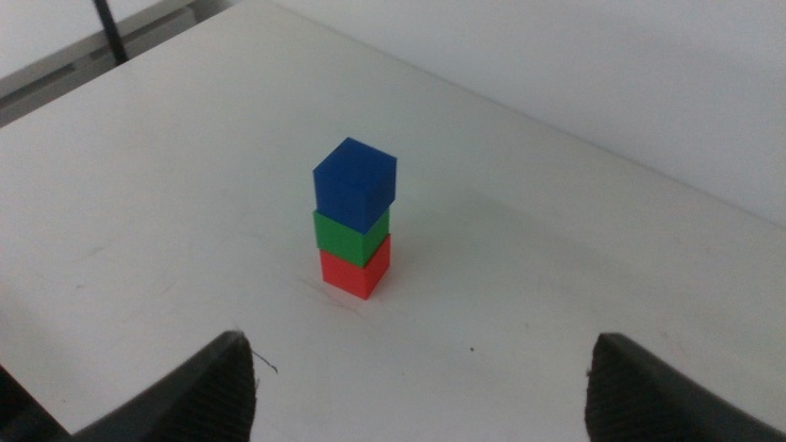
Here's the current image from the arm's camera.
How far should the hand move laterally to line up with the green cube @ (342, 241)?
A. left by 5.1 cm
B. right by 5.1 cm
A
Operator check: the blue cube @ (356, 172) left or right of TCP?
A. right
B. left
B
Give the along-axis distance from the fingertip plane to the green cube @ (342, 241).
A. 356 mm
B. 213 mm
A
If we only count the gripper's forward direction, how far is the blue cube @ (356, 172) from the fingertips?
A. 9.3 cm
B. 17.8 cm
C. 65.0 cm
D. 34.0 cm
D
